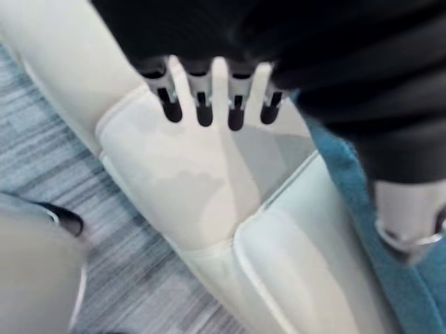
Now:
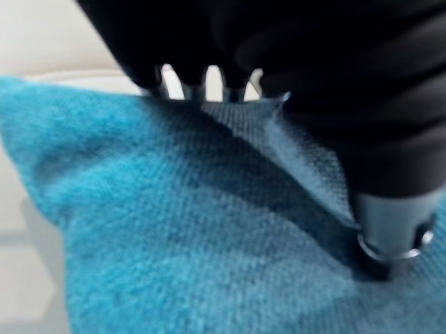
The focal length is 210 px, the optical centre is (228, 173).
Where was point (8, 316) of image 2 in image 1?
[235, 174]
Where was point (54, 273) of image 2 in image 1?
[247, 160]
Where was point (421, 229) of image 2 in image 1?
on the gripper
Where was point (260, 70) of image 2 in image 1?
on the gripper
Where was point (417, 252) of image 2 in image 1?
on the gripper
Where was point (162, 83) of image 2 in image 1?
on the gripper
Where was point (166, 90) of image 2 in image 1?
on the gripper
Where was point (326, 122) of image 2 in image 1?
on the gripper
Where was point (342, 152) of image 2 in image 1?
on the gripper
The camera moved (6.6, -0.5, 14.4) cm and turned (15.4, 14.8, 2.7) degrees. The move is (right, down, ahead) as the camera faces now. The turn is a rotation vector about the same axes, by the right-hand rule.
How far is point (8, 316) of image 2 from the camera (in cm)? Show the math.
Same point in image 1: (235, 174)
Lens distortion: too large to triangulate
Depth by eye ≈ 11.6 cm
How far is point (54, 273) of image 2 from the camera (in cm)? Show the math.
Same point in image 1: (247, 160)
Lens distortion: small
Without the rotation = (247, 160) rotated by (-15.4, -14.8, -2.7) degrees = (193, 218)
Parallax in x = 193 - 54 = 139 px
Pixels from centre = 193 - 228 = -35 px
Depth = (focal length × move right - pixels from centre × move ahead) / parallax = (210 × 6.6 - (-35) × 14.4) / 139 = (1386 - (-504)) / 139 = 1890 / 139 = 13.6 cm
